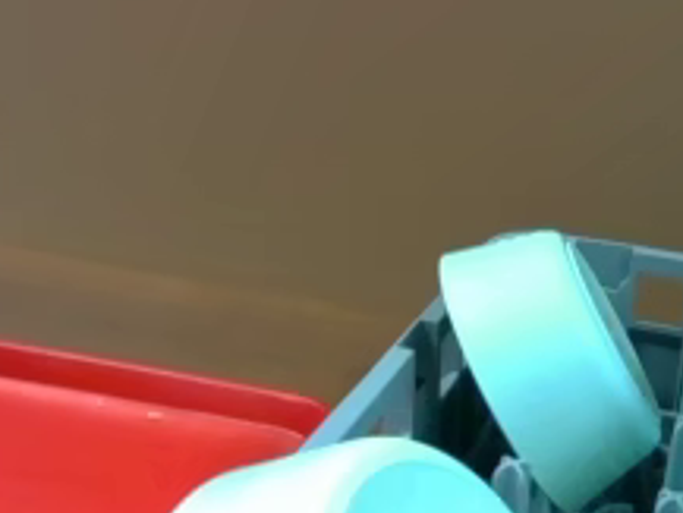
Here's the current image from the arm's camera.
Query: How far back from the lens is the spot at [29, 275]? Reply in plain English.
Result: The distance between the lens and the spot at [29, 275] is 28.8 inches.
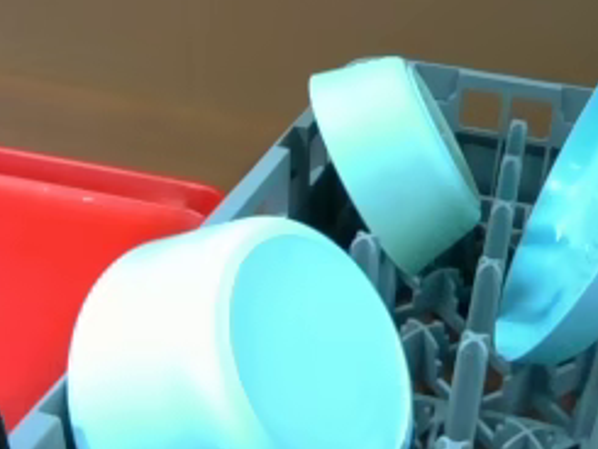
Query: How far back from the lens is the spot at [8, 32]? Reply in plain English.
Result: The distance between the lens and the spot at [8, 32] is 28.0 inches.
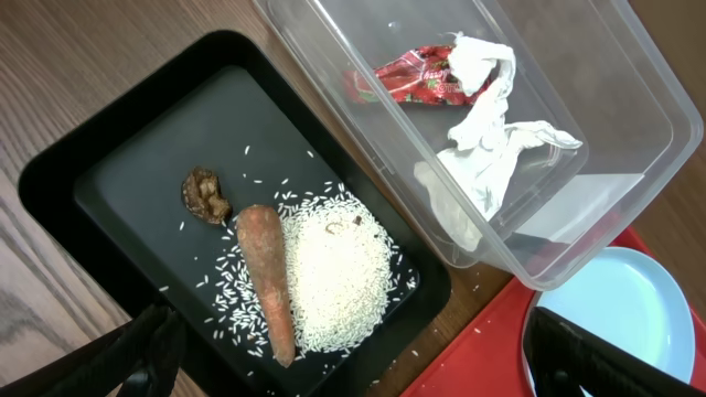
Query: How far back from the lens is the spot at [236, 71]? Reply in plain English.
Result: The distance between the lens and the spot at [236, 71] is 11.5 inches.
